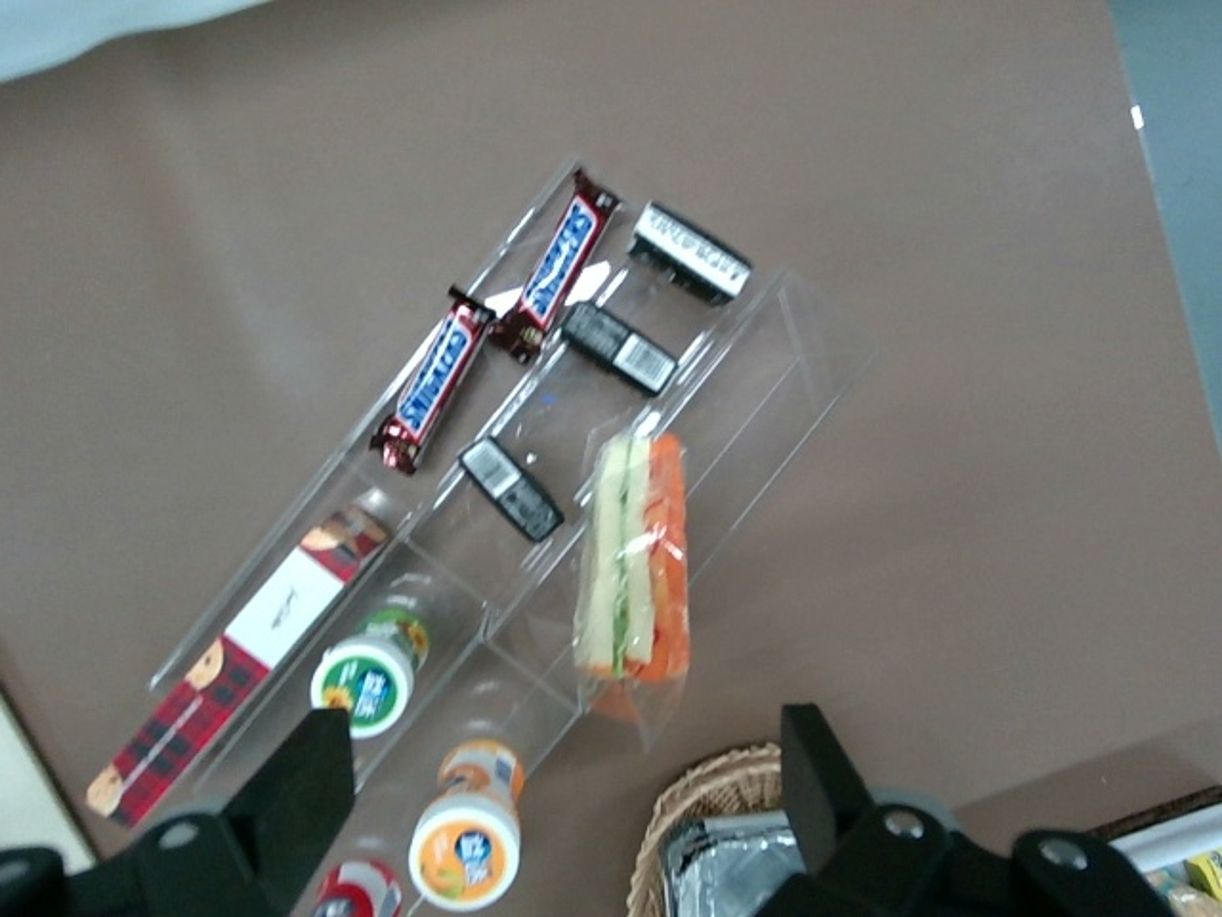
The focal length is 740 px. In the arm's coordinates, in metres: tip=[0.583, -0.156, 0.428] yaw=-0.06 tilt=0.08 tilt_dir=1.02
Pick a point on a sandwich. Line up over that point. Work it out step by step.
Sandwich: at (632, 560)
Spot straight below the gripper: (587, 532)
Error right in the picture ~ 0.023 m
Error up in the picture ~ -0.011 m
Picture right, in the arm's axes = (cos(yaw), sin(yaw)) = (cos(-0.06), sin(-0.06)) = (0.998, -0.060)
Picture up, in the arm's axes = (-sin(yaw), cos(yaw)) = (0.060, 0.998)
Move = error right * picture right + error up * picture up = 0.023 * (0.998, -0.060) + (-0.011) * (0.060, 0.998) = (0.022, -0.012) m
Goal = tip + move = (0.583, -0.156) + (0.022, -0.012) = (0.605, -0.168) m
Length of the move = sqrt(0.022**2 + (-0.012)**2) = 0.025 m
Lined up before the move (within 0.02 m)? 0.025 >= 0.02, so no
